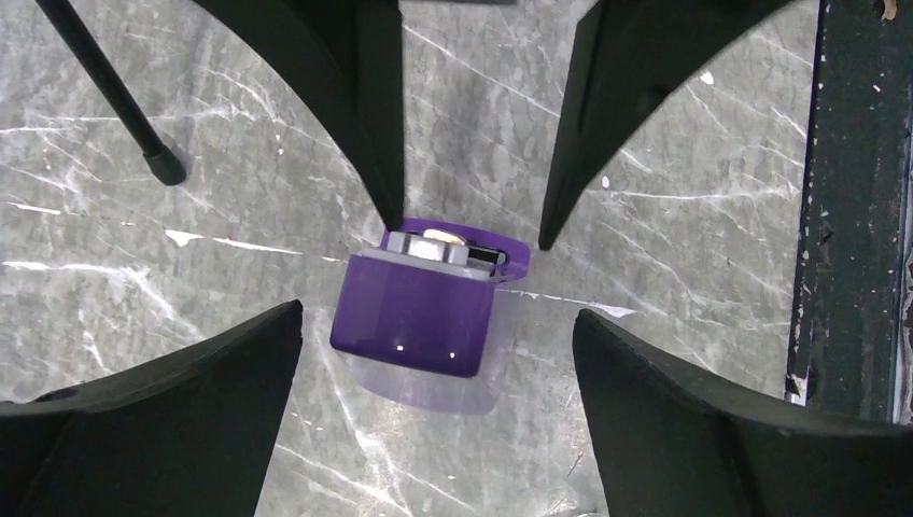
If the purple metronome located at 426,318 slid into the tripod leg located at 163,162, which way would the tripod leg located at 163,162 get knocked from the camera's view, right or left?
left
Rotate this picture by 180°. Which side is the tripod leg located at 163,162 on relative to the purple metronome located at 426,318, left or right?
right
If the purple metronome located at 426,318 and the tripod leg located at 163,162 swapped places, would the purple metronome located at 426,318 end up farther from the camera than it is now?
yes
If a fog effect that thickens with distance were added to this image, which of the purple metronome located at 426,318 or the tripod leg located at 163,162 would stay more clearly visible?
the purple metronome
